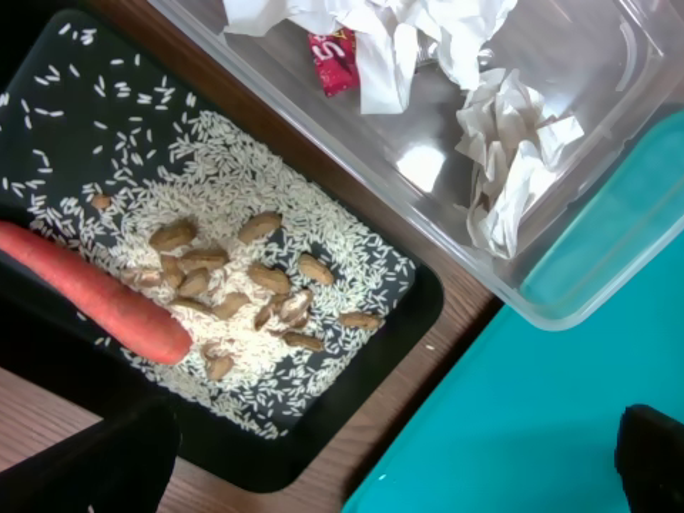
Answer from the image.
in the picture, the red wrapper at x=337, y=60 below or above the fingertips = Above.
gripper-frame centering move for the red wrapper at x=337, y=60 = Left: 1.2 inches, up: 2.3 inches.
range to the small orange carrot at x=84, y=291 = 10.3 inches.
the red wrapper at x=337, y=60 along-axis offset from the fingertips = 6.9 inches.
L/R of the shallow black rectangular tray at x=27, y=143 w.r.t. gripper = Left.
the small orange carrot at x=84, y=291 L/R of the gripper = Left.
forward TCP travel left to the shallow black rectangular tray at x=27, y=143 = 7.2 inches.
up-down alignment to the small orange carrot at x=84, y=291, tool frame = Down: 2.4 inches.
